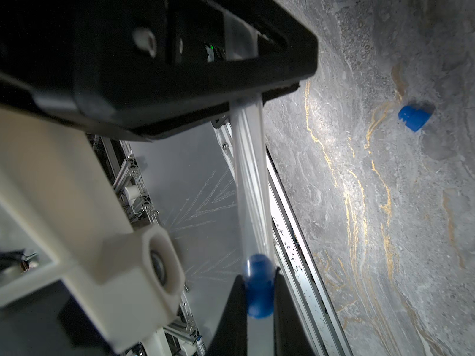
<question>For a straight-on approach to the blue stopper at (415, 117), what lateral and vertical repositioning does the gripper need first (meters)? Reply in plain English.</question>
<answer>0.123 m to the right and 0.053 m up, roughly.</answer>
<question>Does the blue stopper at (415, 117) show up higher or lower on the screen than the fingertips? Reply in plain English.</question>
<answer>In the picture, the blue stopper at (415, 117) appears higher than the fingertips.</answer>
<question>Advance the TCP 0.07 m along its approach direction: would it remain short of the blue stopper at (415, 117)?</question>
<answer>Yes.</answer>
